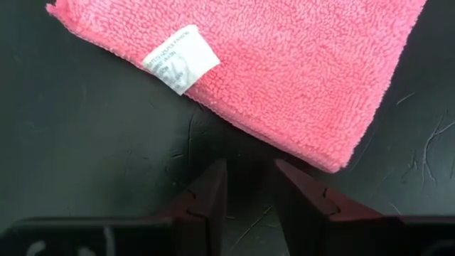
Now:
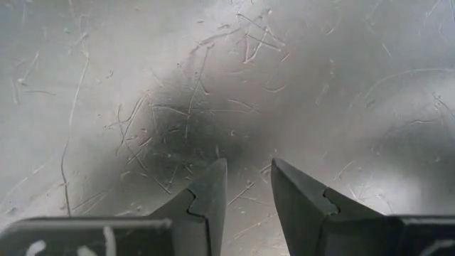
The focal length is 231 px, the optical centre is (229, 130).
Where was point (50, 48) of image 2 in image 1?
[51, 91]
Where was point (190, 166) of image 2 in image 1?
hidden
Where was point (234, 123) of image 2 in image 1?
[240, 144]
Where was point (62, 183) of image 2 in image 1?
hidden
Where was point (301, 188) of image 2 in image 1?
on the gripper
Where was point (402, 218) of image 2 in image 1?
on the gripper
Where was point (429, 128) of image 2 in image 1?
out of view
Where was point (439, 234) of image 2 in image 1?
on the gripper
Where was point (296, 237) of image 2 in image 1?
on the gripper
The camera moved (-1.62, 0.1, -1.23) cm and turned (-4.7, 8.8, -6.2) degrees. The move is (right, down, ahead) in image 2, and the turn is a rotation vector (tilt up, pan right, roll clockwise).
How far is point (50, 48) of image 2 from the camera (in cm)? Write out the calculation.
In image 1: (51, 91)
Lens distortion: small
Without the rotation = (51, 91) rotated by (4.7, -8.8, 6.2) degrees = (-11, 39)
Shift in x = -11 - 50 = -61 px
Pixels from centre = -11 - 229 = -240 px
Depth = (focal length × move right - pixels from centre × move ahead) / shift = (231 × (-1.62) - (-240) × (-1.23)) / (-61) = (-374.22 - 295.2) / (-61) = -669.42 / (-61) = 11.0 cm
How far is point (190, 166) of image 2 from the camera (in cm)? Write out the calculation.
In image 1: hidden, so can't triangulate
Estimated depth ≈ 12.9 cm
